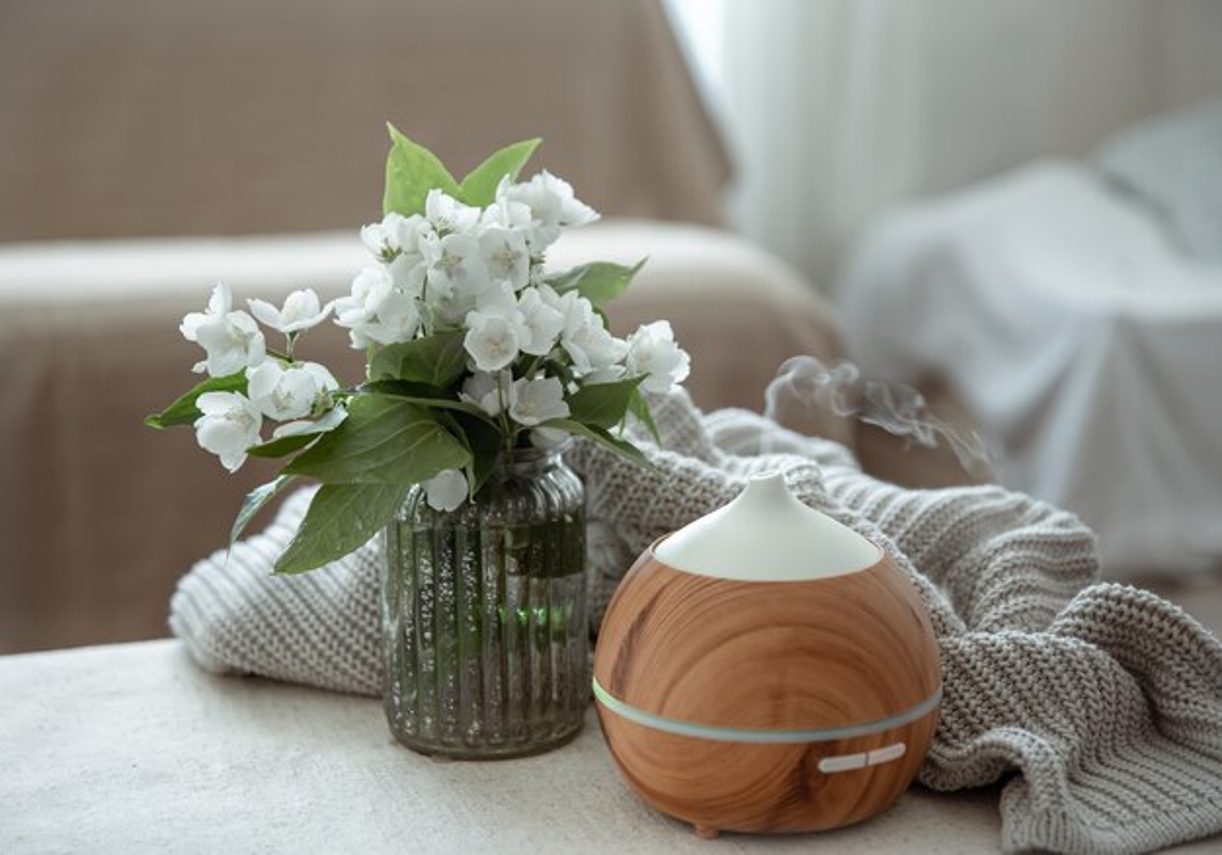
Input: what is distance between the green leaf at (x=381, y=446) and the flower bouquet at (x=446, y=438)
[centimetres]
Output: It's about 2.9 cm.
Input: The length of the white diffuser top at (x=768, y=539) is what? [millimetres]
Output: About 95 mm, I think.
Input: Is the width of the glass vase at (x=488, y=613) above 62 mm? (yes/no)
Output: yes
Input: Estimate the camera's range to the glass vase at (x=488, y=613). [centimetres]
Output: Estimated at 115.3 cm.
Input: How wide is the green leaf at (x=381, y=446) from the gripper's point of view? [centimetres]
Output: 3.9 cm, roughly.
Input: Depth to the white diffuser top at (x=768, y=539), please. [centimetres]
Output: I'd estimate 108.0 cm.
